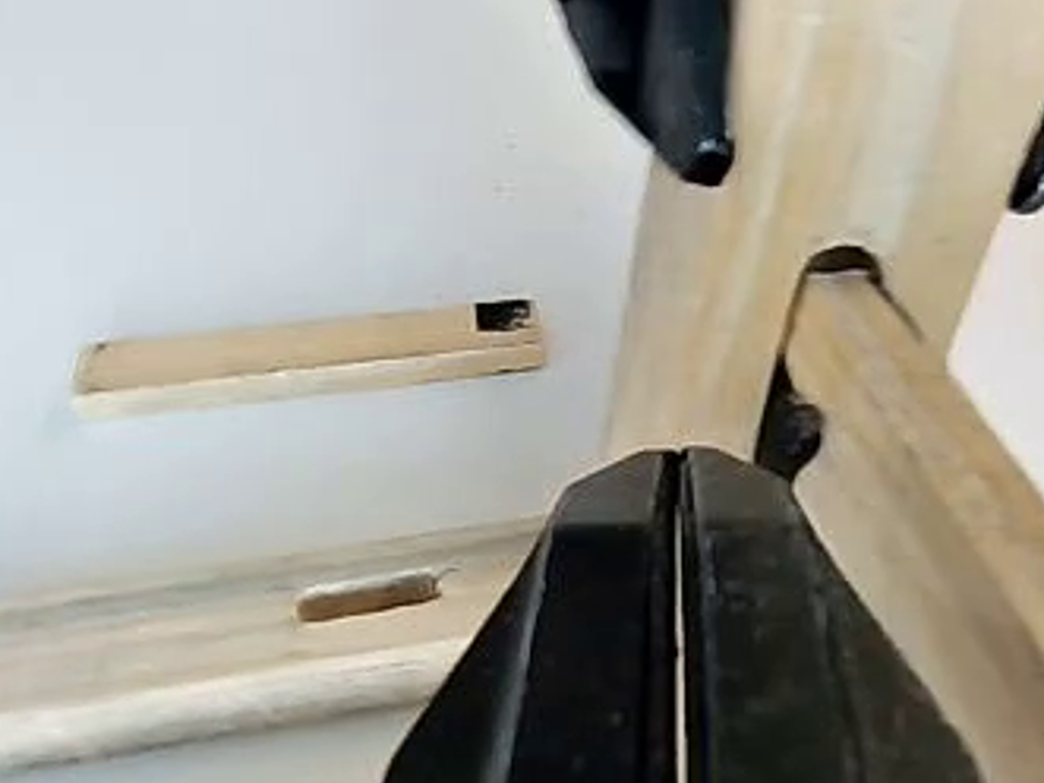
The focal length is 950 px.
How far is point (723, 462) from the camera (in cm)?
8.6
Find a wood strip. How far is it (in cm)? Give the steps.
Location: (130, 377)
Endpoints: (74, 383), (542, 334)
Apparent size = √((542 − 74)² + (383 − 334)²) = 471 px
Physical size ≈ 12.6 cm
Distance from the camera = focal length × physical size / apparent size = 950 × 12.6 / 471 = 25.4 cm
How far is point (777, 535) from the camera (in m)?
0.074
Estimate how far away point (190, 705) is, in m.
0.183
